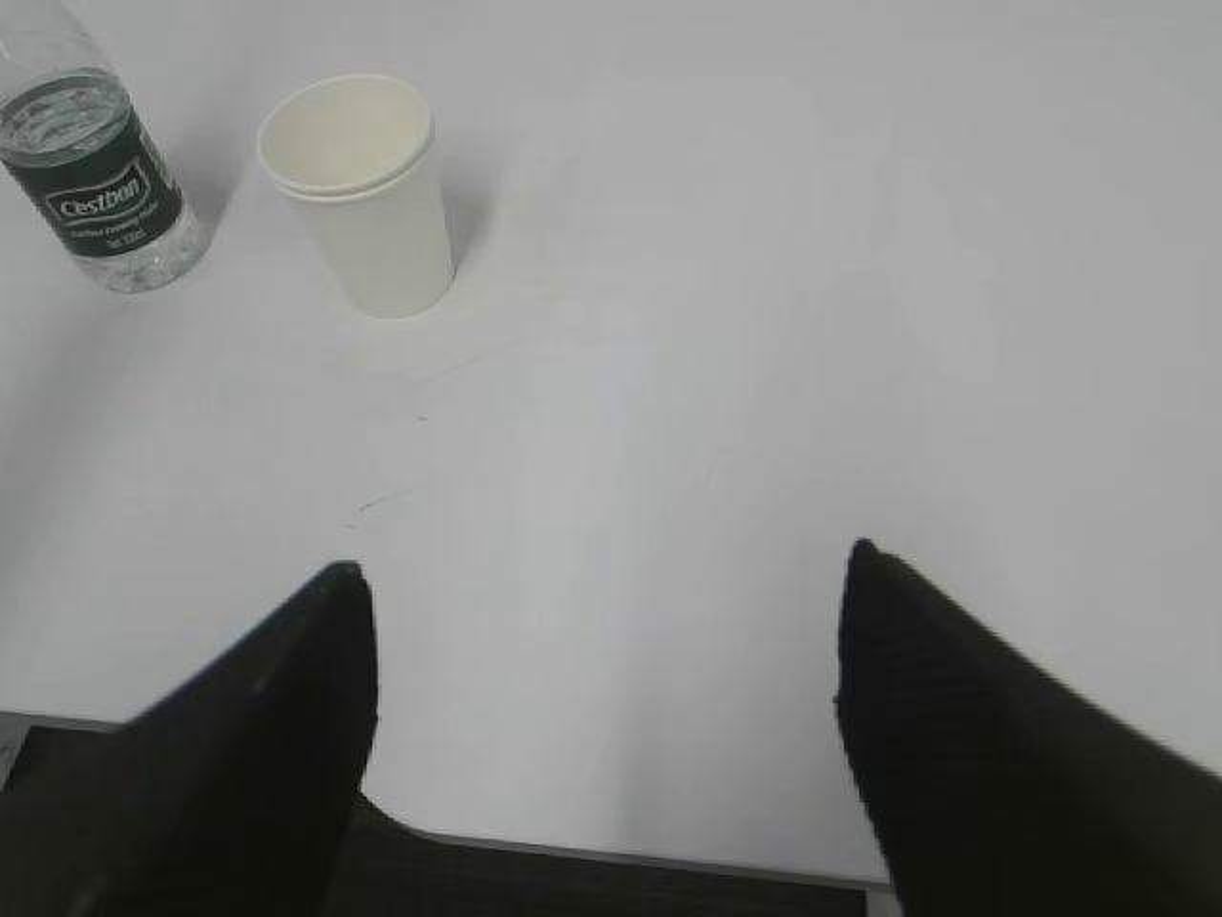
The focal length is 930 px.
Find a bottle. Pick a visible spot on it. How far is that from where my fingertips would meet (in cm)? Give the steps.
Where the fingertips would meet: at (606, 620), depth ≈ 12.1 cm
Bottle: at (96, 172), depth ≈ 40.5 cm
Forward = object depth - fingertip depth = 40.5 - 12.1 = 28.4 cm
Right of the fingertips ≈ -22.1 cm
Down from the fingertips ≈ -13.3 cm
Total distance = √(forward² + right² + down²) = √(28.4² + (-22.1)² + (-13.3)²) = 38.4 cm
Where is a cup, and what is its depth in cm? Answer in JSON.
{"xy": [363, 191], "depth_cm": 36.5}
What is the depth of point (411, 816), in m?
0.316
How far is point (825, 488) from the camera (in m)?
0.379
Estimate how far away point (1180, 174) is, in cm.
46.8
